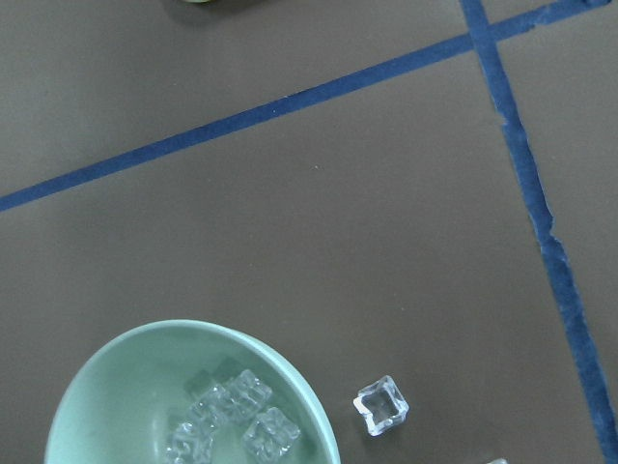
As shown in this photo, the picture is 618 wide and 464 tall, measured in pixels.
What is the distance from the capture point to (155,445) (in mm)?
231

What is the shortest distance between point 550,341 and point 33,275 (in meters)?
0.30

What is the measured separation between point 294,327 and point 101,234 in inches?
5.36

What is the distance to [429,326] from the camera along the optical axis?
0.712 ft

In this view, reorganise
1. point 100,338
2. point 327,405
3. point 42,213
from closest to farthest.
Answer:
1. point 327,405
2. point 100,338
3. point 42,213

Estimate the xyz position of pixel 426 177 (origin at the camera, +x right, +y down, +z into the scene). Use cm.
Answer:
(5.9, -2.7, 22.6)

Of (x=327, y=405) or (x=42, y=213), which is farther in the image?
(x=42, y=213)

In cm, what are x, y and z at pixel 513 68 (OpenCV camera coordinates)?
(10.0, -8.0, 22.0)

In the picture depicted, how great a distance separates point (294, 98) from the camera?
0.25 metres

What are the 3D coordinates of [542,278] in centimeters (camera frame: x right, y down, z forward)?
(10.7, 2.2, 20.6)

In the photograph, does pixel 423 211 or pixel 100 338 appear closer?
pixel 423 211

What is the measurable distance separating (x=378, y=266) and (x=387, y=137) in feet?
0.22

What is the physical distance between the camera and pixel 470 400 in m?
0.21

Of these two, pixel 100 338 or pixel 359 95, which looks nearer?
pixel 359 95

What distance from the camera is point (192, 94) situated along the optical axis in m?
0.27

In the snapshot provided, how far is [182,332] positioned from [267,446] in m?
0.08

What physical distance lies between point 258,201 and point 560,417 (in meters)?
0.18

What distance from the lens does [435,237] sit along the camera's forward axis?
0.22 m

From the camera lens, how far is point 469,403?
0.21 metres

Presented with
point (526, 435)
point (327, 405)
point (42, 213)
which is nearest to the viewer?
point (526, 435)

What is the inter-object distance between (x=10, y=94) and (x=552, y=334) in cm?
36.8

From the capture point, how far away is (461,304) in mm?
214

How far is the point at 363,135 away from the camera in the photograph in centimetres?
23.7
